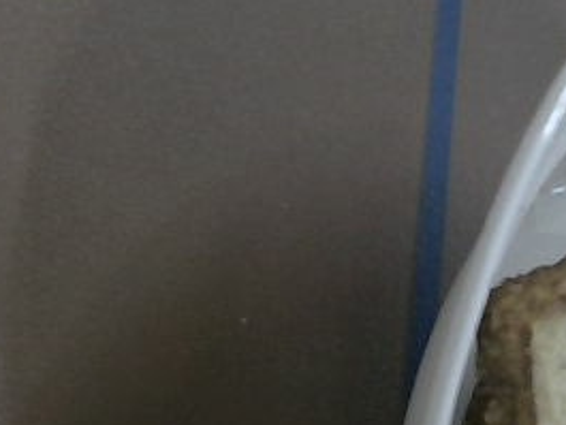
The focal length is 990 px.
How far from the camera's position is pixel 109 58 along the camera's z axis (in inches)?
7.35

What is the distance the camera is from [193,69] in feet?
0.66

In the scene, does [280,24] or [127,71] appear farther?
[280,24]

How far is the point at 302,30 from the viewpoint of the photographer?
0.23 meters

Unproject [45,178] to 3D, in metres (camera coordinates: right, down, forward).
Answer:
(-0.041, -0.006, 0.174)

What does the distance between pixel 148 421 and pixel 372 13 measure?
11.6cm

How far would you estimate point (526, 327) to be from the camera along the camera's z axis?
0.518ft

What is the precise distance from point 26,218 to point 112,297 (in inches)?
0.87

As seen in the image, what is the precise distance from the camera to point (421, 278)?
0.25 meters

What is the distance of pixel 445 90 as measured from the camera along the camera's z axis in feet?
0.86

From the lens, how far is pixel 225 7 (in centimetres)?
20.9

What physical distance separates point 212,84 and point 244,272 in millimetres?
39

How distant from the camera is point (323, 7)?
232 millimetres

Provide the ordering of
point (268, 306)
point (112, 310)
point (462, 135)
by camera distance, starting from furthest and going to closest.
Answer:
point (462, 135), point (268, 306), point (112, 310)

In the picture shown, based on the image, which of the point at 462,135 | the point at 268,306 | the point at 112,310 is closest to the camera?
the point at 112,310

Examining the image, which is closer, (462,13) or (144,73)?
(144,73)

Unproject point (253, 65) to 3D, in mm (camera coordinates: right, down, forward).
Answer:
(-6, -31, 214)

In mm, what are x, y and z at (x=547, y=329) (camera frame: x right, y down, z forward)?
(43, 19, 158)

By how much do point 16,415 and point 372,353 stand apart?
94 mm

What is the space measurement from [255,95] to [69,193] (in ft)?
0.17

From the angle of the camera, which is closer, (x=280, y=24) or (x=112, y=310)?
(x=112, y=310)

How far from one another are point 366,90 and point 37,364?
10.9 cm

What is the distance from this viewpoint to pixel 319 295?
222 mm
